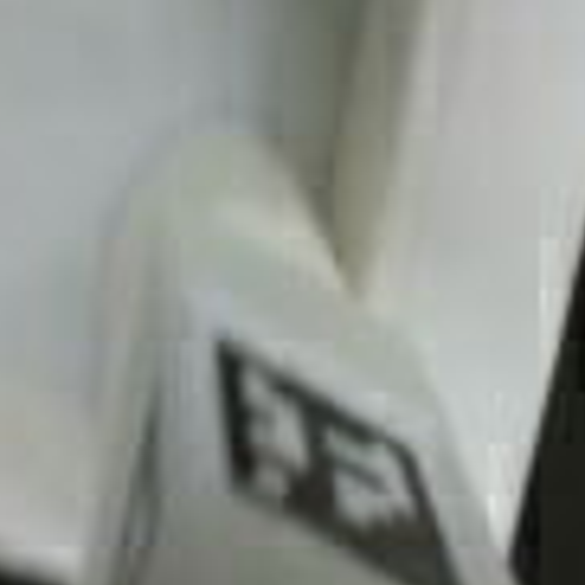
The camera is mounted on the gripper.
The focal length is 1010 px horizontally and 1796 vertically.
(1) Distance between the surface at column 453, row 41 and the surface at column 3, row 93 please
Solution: approx. 2.5 inches
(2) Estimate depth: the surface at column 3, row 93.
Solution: approx. 5.6 inches
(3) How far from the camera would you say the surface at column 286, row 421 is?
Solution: approx. 3.7 inches
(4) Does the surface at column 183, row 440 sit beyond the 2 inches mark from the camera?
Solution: yes
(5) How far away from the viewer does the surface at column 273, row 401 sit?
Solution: approx. 3.7 inches
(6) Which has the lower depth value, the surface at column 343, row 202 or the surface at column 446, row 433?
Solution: the surface at column 446, row 433
